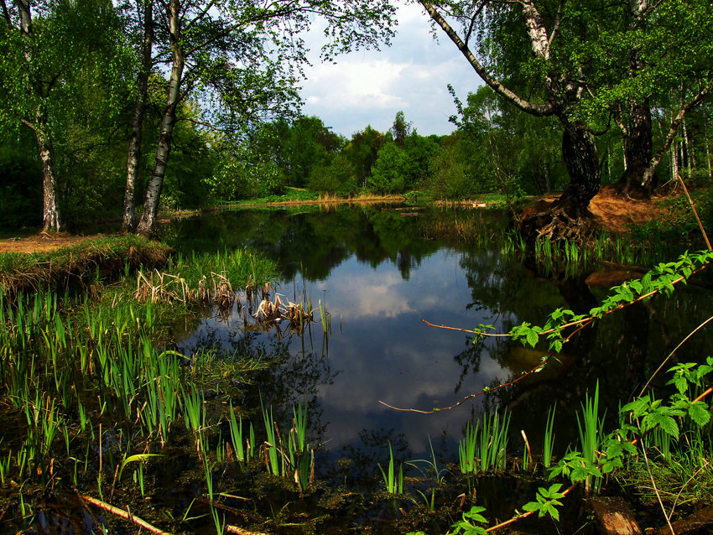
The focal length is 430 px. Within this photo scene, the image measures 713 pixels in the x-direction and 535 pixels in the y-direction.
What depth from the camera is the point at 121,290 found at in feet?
32.0

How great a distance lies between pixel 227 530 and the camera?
3.29 metres

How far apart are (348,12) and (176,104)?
7012 mm

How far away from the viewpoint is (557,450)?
4453 mm

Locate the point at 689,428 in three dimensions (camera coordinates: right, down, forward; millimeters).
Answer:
(3197, 1540, 4148)

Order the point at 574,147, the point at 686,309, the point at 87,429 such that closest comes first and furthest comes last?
1. the point at 87,429
2. the point at 686,309
3. the point at 574,147

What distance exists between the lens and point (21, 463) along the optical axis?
390cm

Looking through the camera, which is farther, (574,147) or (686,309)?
(574,147)

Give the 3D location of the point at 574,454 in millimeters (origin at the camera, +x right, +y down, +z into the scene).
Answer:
(1529, 1317, 3039)

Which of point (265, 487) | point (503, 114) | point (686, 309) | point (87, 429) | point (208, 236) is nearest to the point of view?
point (265, 487)

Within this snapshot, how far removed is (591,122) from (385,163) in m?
64.7

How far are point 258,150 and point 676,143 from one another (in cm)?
2991

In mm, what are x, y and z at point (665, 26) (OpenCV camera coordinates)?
(9868, -7699, 13812)

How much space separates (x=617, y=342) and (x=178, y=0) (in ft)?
53.7

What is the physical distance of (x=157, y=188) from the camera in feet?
51.3

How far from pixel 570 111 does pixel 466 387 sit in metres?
10.6

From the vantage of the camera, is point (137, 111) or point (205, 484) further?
point (137, 111)

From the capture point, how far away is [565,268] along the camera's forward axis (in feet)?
44.2

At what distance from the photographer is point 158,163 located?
15.5 meters

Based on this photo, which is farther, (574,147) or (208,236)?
(208,236)

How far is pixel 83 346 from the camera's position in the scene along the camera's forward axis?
6312 mm

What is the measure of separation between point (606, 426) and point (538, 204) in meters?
13.3

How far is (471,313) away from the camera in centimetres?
1005
